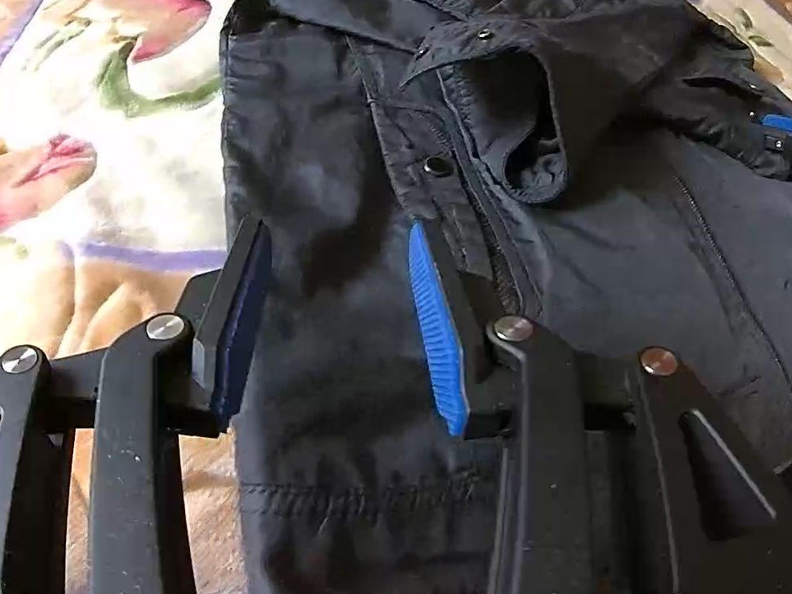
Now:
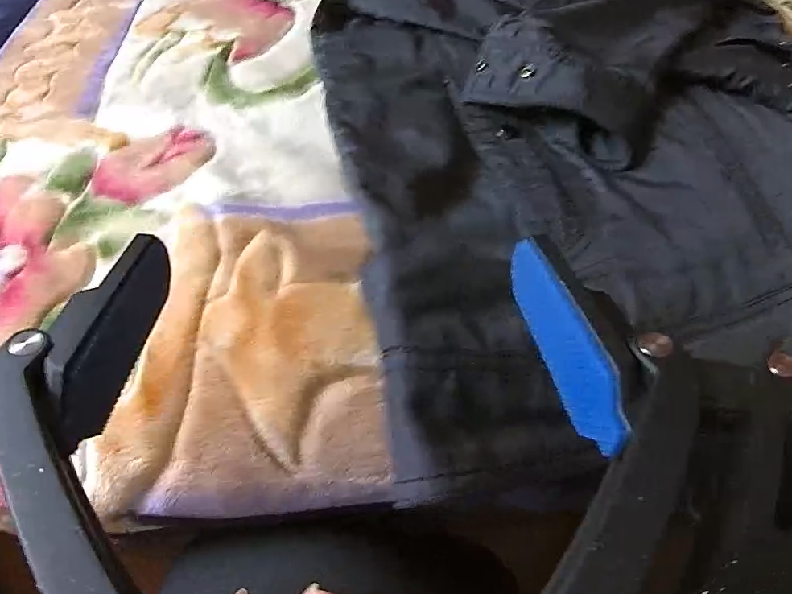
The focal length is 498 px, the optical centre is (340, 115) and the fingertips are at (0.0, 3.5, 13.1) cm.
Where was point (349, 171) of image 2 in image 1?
[232, 218]
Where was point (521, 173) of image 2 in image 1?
[446, 230]
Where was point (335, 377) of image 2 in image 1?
[189, 486]
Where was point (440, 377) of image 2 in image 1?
[310, 527]
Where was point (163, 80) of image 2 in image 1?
[57, 76]
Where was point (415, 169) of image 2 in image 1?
[313, 226]
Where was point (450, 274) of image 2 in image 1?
[337, 382]
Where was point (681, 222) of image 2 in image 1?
[632, 298]
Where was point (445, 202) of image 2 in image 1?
[346, 270]
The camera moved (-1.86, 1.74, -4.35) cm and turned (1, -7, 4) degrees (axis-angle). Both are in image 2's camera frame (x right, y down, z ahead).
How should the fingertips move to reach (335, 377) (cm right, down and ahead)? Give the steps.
In image 1: (189, 486)
Lens distortion: too large to triangulate
Depth ≈ 14.8 cm
Right of the camera ≈ -0.2 cm
Down from the camera ≈ 8.7 cm
From the fingertips = (right, down, depth) − fingertips = (-0.2, 8.7, 14.8) − (0.0, 3.5, 13.1) = (-0.2, 5.2, 1.7) cm
Is that point where the fingertips would close? no
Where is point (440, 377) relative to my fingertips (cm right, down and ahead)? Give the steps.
In image 1: (310, 527)
Lens distortion: too large to triangulate
Depth ≈ 12.4 cm
Right of the camera ≈ 2.8 cm
Down from the camera ≈ 7.4 cm
From the fingertips = (right, down, depth) − fingertips = (2.8, 7.4, 12.4) − (0.0, 3.5, 13.1) = (2.8, 3.9, -0.7) cm
Is that point where the fingertips would close? no
